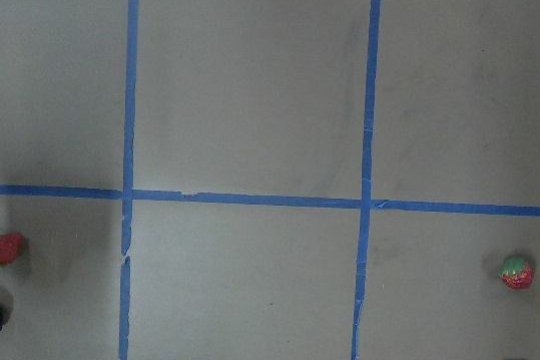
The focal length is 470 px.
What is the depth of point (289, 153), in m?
0.475
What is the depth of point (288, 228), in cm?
48.1
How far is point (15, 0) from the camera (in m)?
0.454
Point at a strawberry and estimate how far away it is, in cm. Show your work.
Location: (12, 242)
Edges: (12, 234), (12, 261)
Size in the image = 261 - 234 = 27 px
True size ≈ 2.7 cm
Depth = focal length × true size / size in the image = 470 × 2.7 / 27 = 47.0 cm
